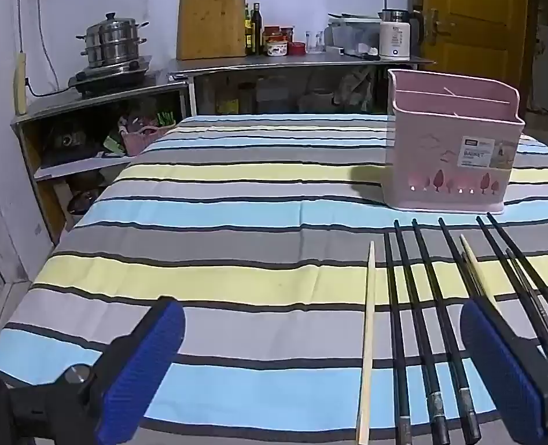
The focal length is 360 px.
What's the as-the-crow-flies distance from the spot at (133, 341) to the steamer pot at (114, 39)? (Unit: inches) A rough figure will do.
About 58 inches.
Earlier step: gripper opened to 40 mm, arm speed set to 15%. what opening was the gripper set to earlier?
40 mm
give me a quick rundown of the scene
A gripper is over a table with a striped cloth, where dark and light chopsticks are laid out near a pink plastic container. Behind it are counters holding a stacked metal pot, bottles, jars and other kitchen items.
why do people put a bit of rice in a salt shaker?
The rice absorbs moisture so the salt doesn't clump.
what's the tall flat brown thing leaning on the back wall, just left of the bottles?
It's a wooden board.
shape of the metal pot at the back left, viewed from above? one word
Round
